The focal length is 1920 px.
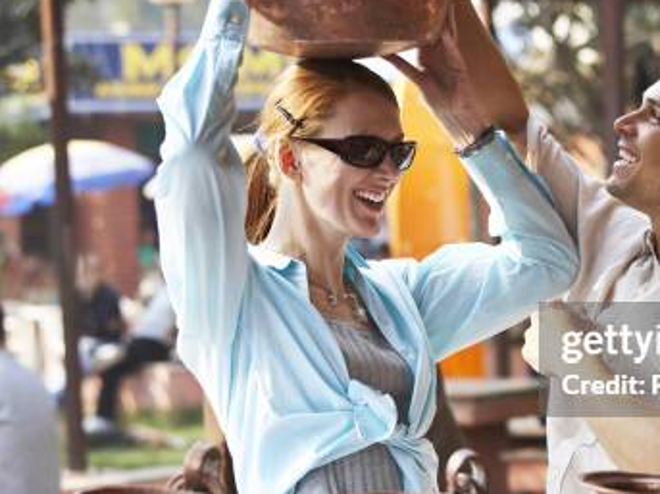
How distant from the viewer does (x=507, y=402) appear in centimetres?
874

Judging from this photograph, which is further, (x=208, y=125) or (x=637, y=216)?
(x=637, y=216)

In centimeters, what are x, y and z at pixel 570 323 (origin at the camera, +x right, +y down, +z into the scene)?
(40, 13, 315)

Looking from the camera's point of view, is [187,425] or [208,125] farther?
[187,425]

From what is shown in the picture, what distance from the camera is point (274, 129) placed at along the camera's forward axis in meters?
3.03

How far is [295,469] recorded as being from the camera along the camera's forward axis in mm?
2868

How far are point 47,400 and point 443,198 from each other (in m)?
2.81

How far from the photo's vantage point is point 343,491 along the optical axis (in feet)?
9.49

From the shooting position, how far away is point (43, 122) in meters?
26.5

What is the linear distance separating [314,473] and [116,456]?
11.8m

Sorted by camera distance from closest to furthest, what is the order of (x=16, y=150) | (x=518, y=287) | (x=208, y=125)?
(x=208, y=125) → (x=518, y=287) → (x=16, y=150)

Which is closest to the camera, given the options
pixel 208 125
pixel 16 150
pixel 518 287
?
pixel 208 125

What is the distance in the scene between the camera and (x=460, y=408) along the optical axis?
339 inches

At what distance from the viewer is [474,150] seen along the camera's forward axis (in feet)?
10.7

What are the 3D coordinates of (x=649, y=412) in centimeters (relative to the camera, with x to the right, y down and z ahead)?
(50, 26, 299)

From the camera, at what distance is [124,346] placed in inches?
613

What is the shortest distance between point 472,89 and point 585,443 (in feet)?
2.08

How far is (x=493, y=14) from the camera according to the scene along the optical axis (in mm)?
11731

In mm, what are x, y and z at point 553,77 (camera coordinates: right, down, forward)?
(1902, -1445, 16268)

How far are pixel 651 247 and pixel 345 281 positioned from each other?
0.55 metres

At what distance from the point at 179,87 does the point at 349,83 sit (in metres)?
0.37

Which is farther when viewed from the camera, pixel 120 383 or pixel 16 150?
pixel 16 150

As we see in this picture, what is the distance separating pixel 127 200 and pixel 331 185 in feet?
83.7
